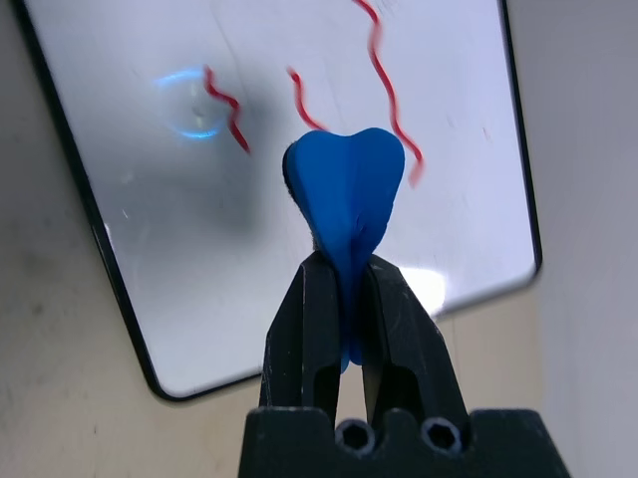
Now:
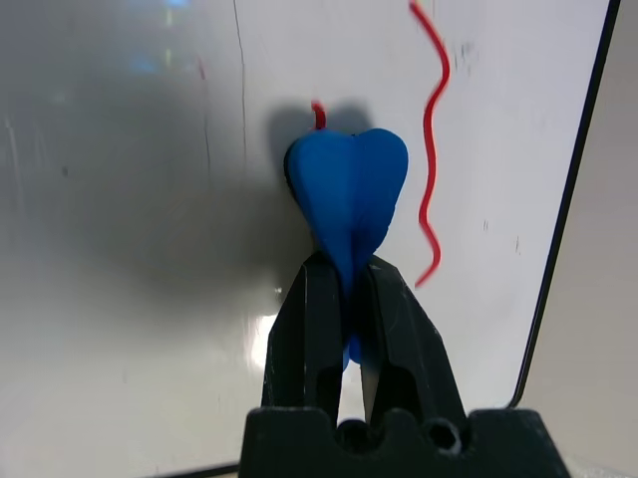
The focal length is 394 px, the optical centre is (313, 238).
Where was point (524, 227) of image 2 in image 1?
[478, 112]
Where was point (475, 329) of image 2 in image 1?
[465, 204]
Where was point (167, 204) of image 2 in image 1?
[205, 159]
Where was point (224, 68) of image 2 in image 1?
[217, 61]
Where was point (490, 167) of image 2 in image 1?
[430, 74]
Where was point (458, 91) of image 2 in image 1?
[383, 26]
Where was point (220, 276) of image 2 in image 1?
[253, 201]
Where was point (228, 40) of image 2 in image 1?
[214, 42]
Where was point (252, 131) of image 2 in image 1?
[246, 96]
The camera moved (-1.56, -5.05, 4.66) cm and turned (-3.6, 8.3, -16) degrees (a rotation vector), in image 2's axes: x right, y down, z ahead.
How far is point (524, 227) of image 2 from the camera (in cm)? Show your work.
Match in image 1: (478, 112)
Lens distortion: small
Corrected for the turn = (478, 112) rotated by (3.6, -8.3, 16) degrees = (447, 133)
Parallax in y = 133 - 227 = -94 px
Pixels from centre = 133 - 238 = -105 px
Depth = (focal length * move down - pixels from centre * move ahead) / parallax = (394 * (-5.05) - (-105) * 4.66) / (-94) = (-1989.7 - (-489.3)) / (-94) = -1500.4 / (-94) = 16.0 cm
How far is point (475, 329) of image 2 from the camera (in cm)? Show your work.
Match in image 1: (465, 204)
Lens distortion: small
Corrected for the turn = (465, 204) rotated by (3.6, -8.3, 16) degrees = (410, 215)
Parallax in y = 215 - 329 = -114 px
Pixels from centre = 215 - 238 = -23 px
Depth = (focal length * move down - pixels from centre * move ahead) / parallax = (394 * (-5.05) - (-23) * 4.66) / (-114) = (-1989.7 - (-107.18)) / (-114) = -1882.52 / (-114) = 16.5 cm
